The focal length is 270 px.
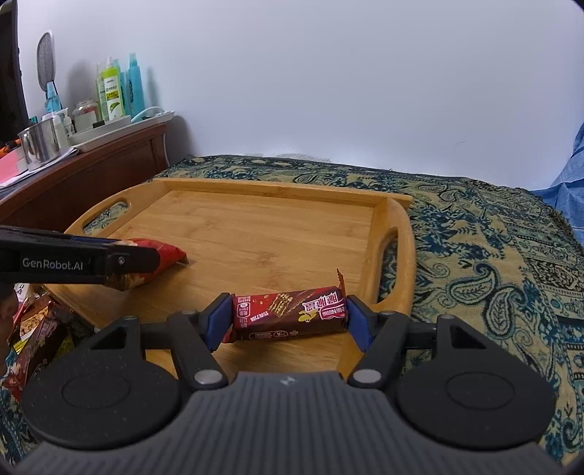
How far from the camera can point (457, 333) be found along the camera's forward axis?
73 millimetres

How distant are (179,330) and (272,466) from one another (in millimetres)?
57

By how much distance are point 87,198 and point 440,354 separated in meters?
0.587

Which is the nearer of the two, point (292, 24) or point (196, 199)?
point (196, 199)

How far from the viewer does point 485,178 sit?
457 millimetres

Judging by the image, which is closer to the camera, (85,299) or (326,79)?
(85,299)

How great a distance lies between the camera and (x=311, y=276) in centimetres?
21.5

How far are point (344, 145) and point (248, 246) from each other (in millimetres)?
382

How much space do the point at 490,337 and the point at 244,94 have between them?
0.617m

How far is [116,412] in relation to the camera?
0.124 ft

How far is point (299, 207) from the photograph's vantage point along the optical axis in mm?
310

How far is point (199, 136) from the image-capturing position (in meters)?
0.654

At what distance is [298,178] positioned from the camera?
1.376 feet

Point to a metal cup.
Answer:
[38, 144]

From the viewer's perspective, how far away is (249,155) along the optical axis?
633mm

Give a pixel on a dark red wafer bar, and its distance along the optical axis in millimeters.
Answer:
[290,314], 137 millimeters

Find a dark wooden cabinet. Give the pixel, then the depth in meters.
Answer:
[94,171], 0.432 meters

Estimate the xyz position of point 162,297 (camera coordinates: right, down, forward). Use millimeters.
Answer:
(-103, 53, 200)

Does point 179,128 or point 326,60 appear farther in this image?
point 179,128

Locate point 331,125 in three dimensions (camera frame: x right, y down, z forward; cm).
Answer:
(8.8, -22.4, 53.0)
